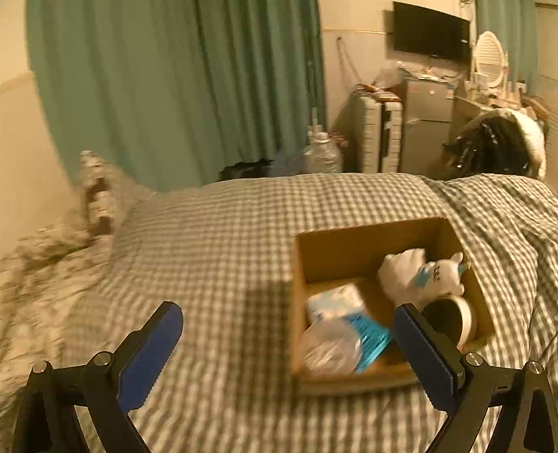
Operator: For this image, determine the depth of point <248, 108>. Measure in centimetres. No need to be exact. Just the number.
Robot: 201
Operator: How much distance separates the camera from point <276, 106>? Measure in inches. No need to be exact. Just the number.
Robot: 79
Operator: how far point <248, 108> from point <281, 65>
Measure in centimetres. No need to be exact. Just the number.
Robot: 46
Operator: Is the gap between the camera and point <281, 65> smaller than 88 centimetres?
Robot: No
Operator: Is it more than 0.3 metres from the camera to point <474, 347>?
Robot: No
